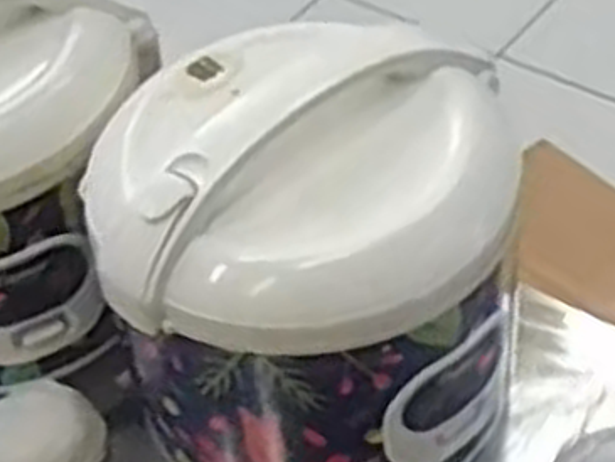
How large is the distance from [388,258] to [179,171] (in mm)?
122

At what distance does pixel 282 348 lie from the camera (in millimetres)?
701

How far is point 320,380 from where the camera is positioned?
0.708 metres

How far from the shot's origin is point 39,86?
2.620 feet

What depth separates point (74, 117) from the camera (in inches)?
31.93

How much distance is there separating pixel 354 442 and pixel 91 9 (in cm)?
32.0

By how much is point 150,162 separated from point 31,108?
0.115 metres

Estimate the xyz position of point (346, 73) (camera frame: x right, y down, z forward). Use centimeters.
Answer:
(2.3, -9.2, 76.1)

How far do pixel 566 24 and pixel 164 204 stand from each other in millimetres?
1981

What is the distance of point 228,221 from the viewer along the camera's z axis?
2.259 feet

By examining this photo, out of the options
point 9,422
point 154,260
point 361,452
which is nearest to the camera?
point 154,260

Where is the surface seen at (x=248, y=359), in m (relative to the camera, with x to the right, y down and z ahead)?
(-0.032, 0.069, 0.703)

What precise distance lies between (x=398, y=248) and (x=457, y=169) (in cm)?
5.3

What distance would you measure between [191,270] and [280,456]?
142 millimetres

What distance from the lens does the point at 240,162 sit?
2.296 ft

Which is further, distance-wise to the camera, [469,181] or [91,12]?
[91,12]

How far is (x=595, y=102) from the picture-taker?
7.400 ft

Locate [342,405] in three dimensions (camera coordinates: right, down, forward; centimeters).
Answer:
(1.9, 9.6, 72.2)

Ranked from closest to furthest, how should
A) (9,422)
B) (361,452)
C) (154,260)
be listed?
(154,260) < (361,452) < (9,422)

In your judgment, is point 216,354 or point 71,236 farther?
point 71,236

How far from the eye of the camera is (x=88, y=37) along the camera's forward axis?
2.658ft

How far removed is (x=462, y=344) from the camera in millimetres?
733

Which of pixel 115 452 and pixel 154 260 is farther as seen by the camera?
pixel 115 452
